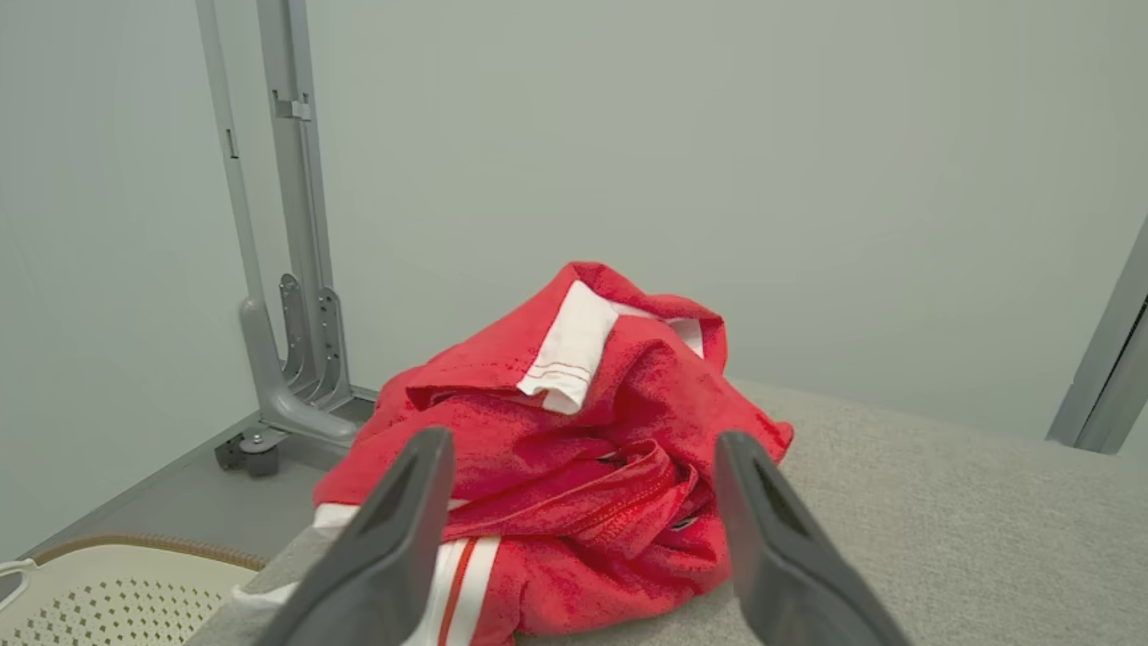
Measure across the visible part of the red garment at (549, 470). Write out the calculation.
Real span: about 13.3 cm
Endpoints: (466, 342), (643, 617)
Span in the image = sqrt((643 - 466)^2 + (617 - 342)^2) = 327 px
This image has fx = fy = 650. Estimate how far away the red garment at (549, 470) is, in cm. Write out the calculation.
Distance from the camera = focal length * real span / span in the image = 650 * 13.3 / 327 = 26.4 cm
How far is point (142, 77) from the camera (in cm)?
67.6
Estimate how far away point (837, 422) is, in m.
0.448
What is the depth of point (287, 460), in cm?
98.9
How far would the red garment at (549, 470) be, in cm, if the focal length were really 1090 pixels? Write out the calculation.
Distance from the camera = focal length * real span / span in the image = 1090 * 13.3 / 327 = 44.3 cm
